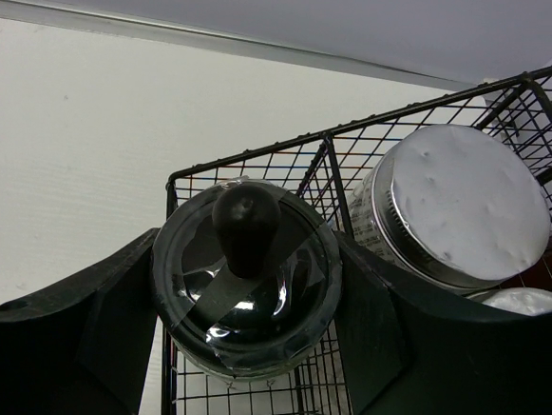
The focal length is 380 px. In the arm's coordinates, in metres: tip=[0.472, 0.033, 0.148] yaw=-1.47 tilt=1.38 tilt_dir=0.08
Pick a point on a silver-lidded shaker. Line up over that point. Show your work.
Silver-lidded shaker: at (457, 207)
Where the gripper would land: (220, 311)
Error right in the image ≈ 0.065 m
Error up in the image ≈ -0.003 m
Image right, in the arm's axes = (cos(yaw), sin(yaw)) = (cos(-1.47), sin(-1.47)) = (0.101, -0.995)
Image up, in the arm's axes = (-sin(yaw), cos(yaw)) = (0.995, 0.101)
Move = error right × image right + error up × image up = 0.065 × (0.101, -0.995) + (-0.003) × (0.995, 0.101) = (0.004, -0.065) m
Goal = tip + move = (0.472, 0.033) + (0.004, -0.065) = (0.476, -0.032) m
Length of the move = √(0.004² + (-0.065)²) = 0.065 m
Lined up before the move (within 0.02 m)? 0.065 ≥ 0.02, so no
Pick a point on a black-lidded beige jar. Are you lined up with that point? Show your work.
Black-lidded beige jar: at (245, 277)
Where the gripper would land: (220, 311)
Error right in the image ≈ -0.002 m
Error up in the image ≈ -0.024 m (measured in the arm's xy plane; from this camera angle, the point appears above the landing spot)
Image right, in the arm's axes = (cos(yaw), sin(yaw)) = (cos(-1.47), sin(-1.47)) = (0.101, -0.995)
Image up, in the arm's axes = (-sin(yaw), cos(yaw)) = (0.995, 0.101)
Move = error right × image right + error up × image up = -0.002 × (0.101, -0.995) + (-0.024) × (0.995, 0.101) = (-0.024, 0.000) m
Goal = tip + move = (0.472, 0.033) + (-0.024, 0.000) = (0.448, 0.033) m
Length of the move = √((-0.024)² + 0.000²) = 0.024 m
Lined up (within 0.02 m)? 0.024 ≥ 0.02, so no
